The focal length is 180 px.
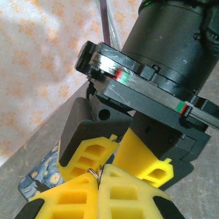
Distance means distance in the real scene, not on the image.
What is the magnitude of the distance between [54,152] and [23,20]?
40.9 cm

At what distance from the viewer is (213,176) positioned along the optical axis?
33.0 centimetres

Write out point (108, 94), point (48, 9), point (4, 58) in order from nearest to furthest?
point (108, 94)
point (4, 58)
point (48, 9)

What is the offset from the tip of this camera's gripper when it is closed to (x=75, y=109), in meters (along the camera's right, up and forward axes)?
(-0.016, 0.035, 0.018)

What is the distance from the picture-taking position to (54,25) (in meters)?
0.605

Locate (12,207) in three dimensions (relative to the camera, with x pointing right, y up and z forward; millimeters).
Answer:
(-226, -229, 401)

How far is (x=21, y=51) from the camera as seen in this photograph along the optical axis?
0.528m

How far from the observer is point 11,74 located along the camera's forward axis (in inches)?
20.26

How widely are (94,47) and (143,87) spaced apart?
3.5 cm

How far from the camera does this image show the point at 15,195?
42.3 centimetres

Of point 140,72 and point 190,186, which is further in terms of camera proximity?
point 190,186

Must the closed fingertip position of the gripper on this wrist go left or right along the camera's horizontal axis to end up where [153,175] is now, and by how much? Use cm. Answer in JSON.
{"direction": "right", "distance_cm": 3.4}

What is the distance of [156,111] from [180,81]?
0.81 inches

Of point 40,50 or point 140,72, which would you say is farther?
point 40,50

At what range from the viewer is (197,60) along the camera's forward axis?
9.5 centimetres

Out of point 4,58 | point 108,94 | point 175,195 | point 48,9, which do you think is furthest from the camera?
point 48,9

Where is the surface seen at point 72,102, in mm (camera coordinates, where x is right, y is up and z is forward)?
(-140, 25, 667)

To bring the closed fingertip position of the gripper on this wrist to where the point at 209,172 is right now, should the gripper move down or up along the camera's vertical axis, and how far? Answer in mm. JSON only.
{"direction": "down", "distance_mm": 80}

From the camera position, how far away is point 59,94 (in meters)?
0.662

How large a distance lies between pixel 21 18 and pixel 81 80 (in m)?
0.310

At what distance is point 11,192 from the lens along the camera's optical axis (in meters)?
0.435

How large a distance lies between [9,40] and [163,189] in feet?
1.829

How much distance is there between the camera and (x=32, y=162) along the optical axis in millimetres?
494

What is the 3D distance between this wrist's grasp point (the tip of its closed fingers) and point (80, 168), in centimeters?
2.1

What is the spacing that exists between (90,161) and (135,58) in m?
0.065

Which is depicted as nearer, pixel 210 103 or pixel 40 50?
pixel 210 103

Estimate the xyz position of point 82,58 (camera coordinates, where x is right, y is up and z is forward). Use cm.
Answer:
(-1.5, 2.9, 10.1)
